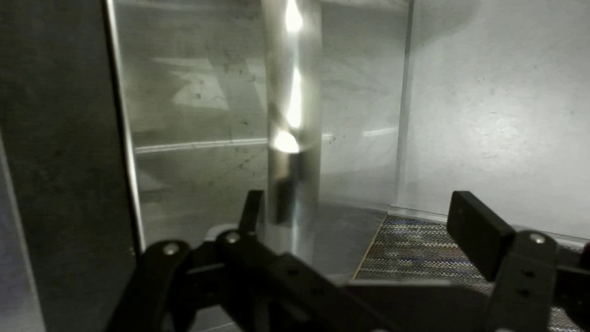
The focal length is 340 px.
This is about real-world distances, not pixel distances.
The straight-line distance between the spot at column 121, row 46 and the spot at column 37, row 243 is 0.08 metres.
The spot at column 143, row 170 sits 0.15 metres from the camera.
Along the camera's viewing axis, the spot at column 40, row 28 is 0.11 metres out.
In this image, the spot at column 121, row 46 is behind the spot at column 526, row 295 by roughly 0.05 metres.
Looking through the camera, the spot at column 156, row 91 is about 0.15 metres away.
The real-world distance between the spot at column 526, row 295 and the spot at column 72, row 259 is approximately 0.14 metres.
